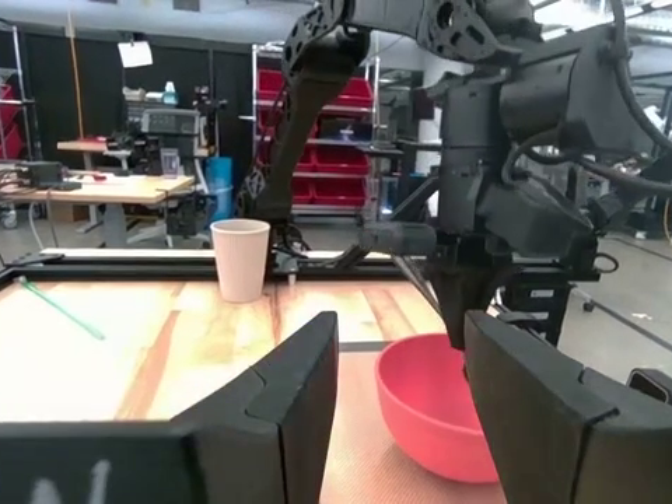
width of the white cup - 3 inches
the white cup estimated length - 5 inches
straight-line distance the white cup @ (241, 259) to the green straw @ (59, 308) - 10 inches
